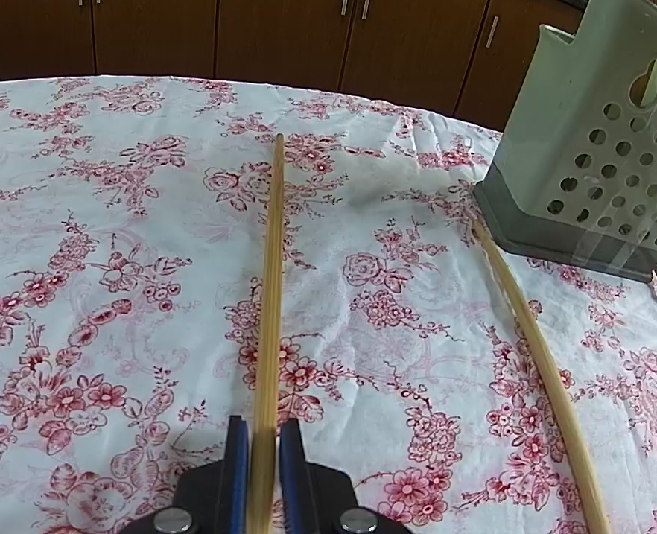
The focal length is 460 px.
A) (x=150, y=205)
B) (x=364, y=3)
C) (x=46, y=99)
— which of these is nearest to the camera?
(x=150, y=205)

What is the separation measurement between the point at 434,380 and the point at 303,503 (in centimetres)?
7.9

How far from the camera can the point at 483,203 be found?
23.2cm

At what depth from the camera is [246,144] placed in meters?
0.230

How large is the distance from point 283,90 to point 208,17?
1.028m

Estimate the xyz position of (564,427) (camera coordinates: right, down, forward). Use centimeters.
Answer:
(8.7, 5.4, 14.2)

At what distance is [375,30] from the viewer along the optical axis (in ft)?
3.786

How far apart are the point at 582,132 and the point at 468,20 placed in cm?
119.4

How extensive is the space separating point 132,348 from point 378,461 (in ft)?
0.270

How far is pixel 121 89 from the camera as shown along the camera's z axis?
0.263 meters

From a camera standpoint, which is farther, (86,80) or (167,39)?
(167,39)

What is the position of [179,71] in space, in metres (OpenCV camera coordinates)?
(-0.411, -0.583, 1.205)

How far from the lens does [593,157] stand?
0.176 metres

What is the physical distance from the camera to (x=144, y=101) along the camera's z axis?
251 mm

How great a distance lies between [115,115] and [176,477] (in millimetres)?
211

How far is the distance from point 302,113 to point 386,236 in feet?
0.377

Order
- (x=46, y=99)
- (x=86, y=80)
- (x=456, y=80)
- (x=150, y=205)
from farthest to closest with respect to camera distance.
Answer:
(x=456, y=80) > (x=86, y=80) > (x=46, y=99) > (x=150, y=205)

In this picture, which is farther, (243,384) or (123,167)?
(123,167)

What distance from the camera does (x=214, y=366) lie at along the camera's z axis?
0.438ft

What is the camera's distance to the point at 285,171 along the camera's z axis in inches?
8.59

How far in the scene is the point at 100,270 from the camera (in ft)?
0.494

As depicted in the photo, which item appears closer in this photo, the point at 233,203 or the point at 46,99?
the point at 233,203

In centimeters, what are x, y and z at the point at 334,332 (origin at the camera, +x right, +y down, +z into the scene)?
(0.2, 2.2, 15.3)
